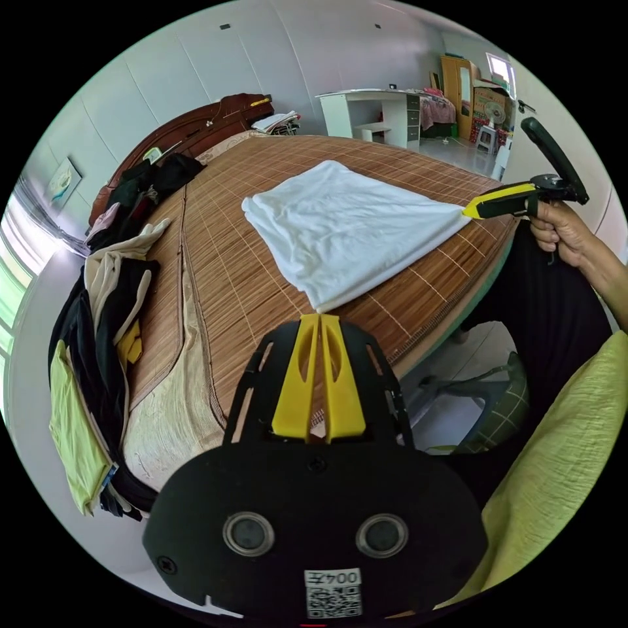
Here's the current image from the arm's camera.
Judging by eye, point <388, 174> is 13.1 inches from the camera.
Judging by eye, point <478, 292> is 6.7 inches from the camera.
Judging by eye, point <440, 339> is 6.4 inches from the camera.
Judging by eye, point <197, 186> is 27.4 inches from the camera.
Judging by eye, point <215, 171> is 29.3 inches from the camera.
Judging by eye, point <440, 270> is 6.9 inches from the camera.
distance from point <215, 171> to point <478, 292> is roughly 49.0 inches
